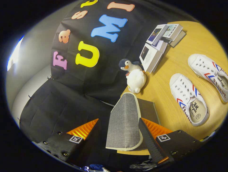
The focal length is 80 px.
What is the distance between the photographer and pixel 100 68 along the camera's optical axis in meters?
0.882

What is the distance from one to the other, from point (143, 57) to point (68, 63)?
903 millimetres

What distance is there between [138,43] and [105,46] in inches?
13.38

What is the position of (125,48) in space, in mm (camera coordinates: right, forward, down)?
(107, 703, -431)

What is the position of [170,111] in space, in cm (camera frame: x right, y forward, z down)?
(23.0, 24.5, 12.0)

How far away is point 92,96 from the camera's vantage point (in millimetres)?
1179

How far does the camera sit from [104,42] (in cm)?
68.3

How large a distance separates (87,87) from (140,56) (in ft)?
2.747

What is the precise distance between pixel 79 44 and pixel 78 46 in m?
0.026

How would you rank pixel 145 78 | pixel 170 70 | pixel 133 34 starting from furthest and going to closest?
pixel 133 34 → pixel 145 78 → pixel 170 70

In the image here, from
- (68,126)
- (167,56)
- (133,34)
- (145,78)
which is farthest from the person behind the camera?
(68,126)

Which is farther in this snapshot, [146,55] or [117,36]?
[117,36]

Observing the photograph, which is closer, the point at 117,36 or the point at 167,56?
the point at 167,56

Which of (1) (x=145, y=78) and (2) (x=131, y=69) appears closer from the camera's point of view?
(1) (x=145, y=78)

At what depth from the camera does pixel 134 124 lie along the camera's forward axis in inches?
7.48

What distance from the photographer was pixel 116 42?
0.670 m

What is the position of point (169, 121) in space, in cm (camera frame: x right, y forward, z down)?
(21.9, 22.0, 16.1)

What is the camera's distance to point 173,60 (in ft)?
0.995

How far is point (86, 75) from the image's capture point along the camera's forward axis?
957mm

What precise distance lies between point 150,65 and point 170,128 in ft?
1.263

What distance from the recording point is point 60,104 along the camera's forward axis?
815 mm

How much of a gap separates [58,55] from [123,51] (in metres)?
0.872

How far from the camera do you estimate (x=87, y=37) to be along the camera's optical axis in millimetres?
644
